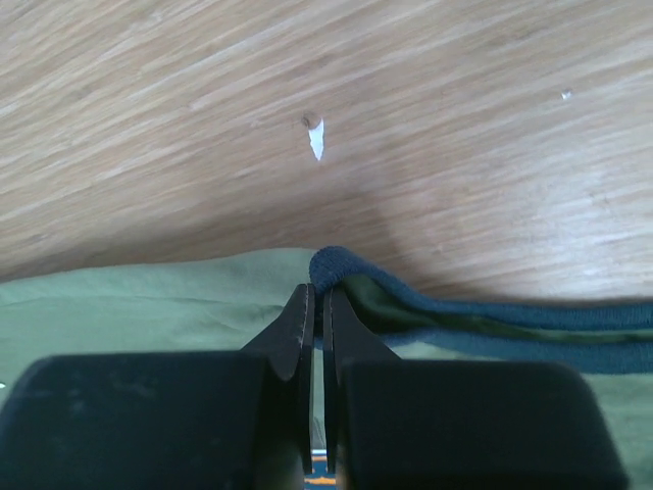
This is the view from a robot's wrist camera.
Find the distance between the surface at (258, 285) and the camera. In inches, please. 9.0
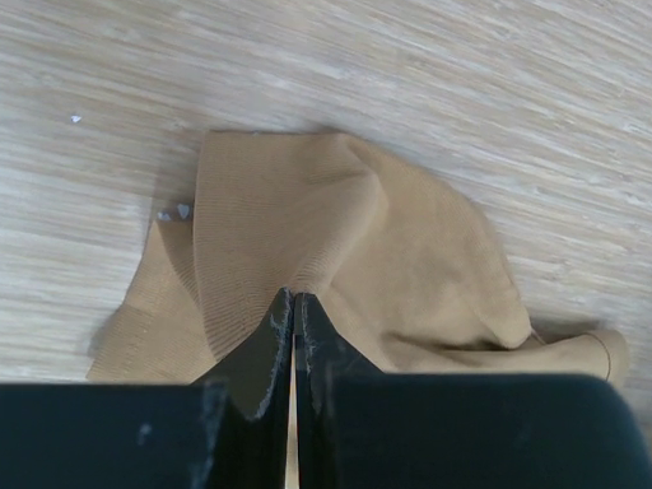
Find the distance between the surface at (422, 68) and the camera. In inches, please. 10.1
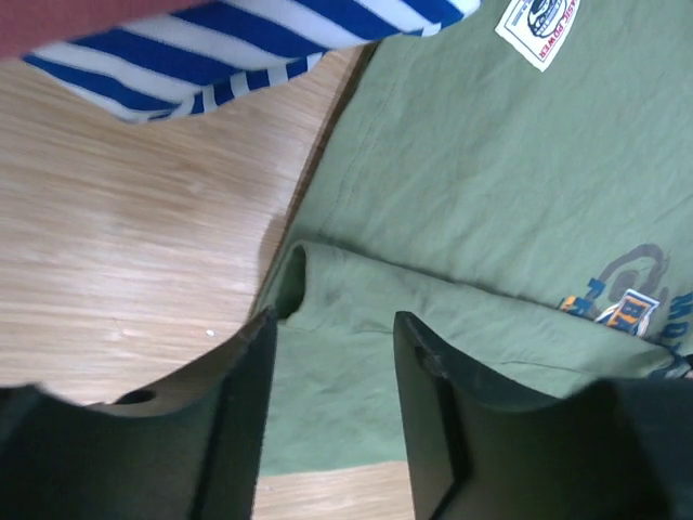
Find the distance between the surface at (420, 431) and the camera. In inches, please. 4.0
